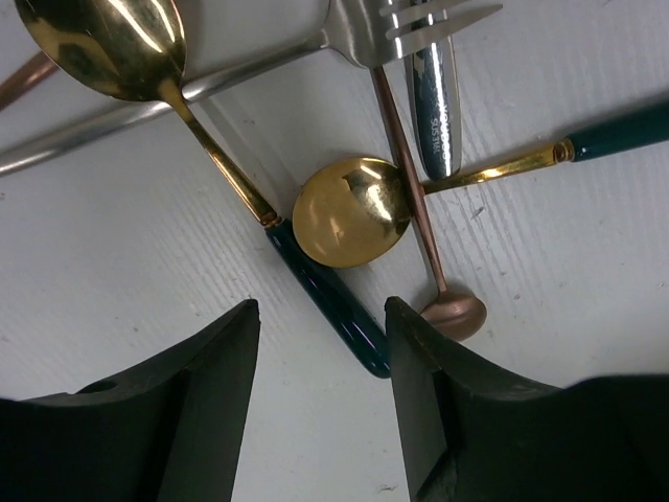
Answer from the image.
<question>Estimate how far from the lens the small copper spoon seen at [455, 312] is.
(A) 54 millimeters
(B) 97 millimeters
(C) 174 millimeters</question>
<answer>C</answer>
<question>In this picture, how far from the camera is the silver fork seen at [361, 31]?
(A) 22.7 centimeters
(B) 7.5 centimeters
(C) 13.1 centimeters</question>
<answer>C</answer>
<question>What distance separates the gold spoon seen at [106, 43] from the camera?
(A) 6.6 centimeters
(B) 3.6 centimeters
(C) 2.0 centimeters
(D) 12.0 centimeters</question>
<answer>D</answer>
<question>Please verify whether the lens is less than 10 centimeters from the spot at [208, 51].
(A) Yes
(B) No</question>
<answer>B</answer>
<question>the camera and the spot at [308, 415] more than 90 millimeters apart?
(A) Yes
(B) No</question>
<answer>A</answer>
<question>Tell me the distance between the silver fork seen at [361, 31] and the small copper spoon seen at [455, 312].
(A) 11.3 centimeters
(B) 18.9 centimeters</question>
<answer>A</answer>
